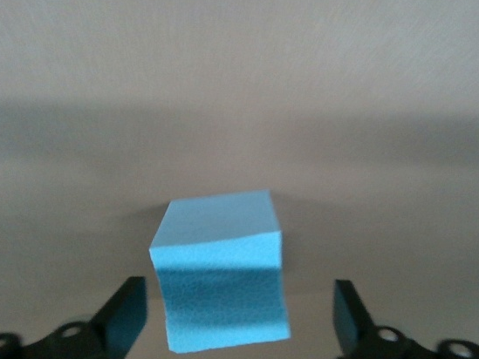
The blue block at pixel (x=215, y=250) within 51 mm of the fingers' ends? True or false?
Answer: true
